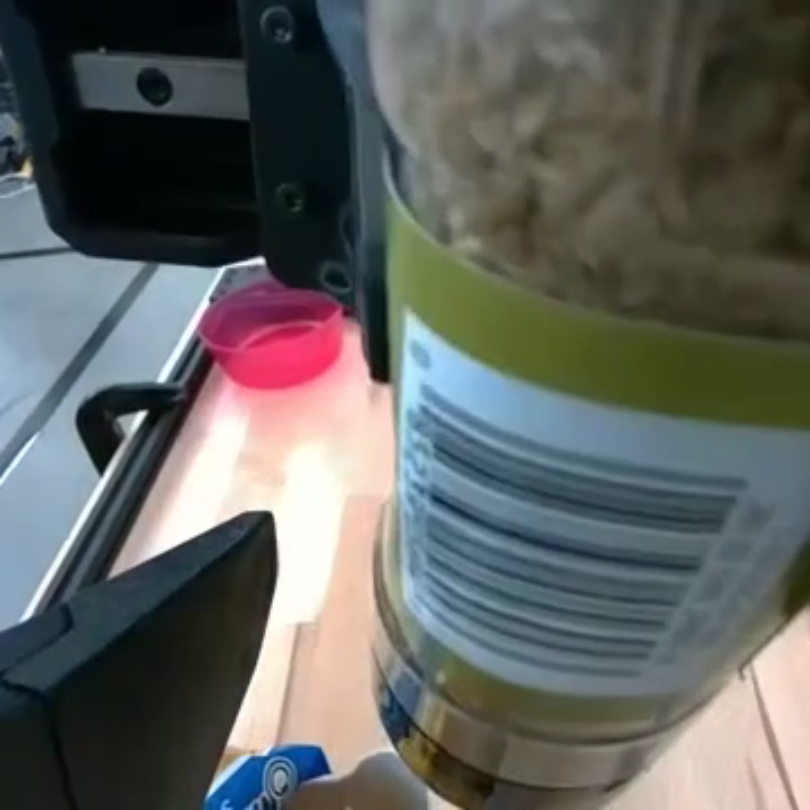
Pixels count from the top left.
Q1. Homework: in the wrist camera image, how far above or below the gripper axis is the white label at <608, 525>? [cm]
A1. up 3.0

